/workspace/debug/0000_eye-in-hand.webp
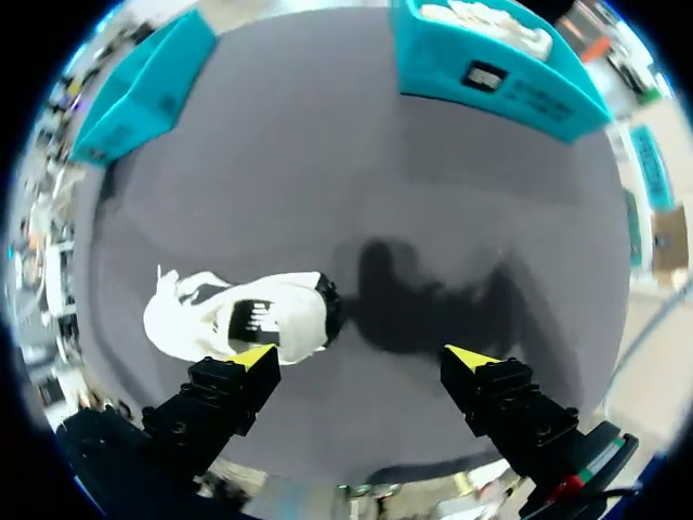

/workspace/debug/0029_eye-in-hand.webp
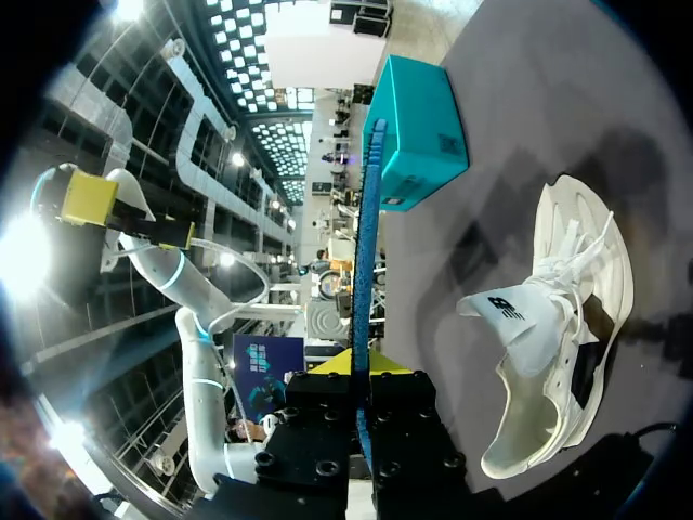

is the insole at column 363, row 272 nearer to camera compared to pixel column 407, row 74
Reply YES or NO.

YES

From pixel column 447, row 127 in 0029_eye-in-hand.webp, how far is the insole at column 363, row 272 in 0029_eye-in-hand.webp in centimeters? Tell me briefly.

About 41.3 centimeters, straight-line.

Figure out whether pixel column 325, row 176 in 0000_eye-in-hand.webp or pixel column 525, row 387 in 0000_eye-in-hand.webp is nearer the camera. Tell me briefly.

It looks like pixel column 525, row 387 in 0000_eye-in-hand.webp is nearer.

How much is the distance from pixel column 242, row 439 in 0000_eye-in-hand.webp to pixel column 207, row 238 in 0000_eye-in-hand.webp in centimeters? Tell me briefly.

~33.2 centimeters

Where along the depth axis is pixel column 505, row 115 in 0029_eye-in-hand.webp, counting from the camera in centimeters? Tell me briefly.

It's 24.0 centimeters away.

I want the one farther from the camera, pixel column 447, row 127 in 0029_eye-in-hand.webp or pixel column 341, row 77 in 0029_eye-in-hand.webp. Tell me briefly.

Pixel column 341, row 77 in 0029_eye-in-hand.webp is farther.

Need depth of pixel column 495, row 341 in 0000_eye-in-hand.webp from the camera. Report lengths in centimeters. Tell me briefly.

Roughly 26.6 centimeters from the viewpoint.

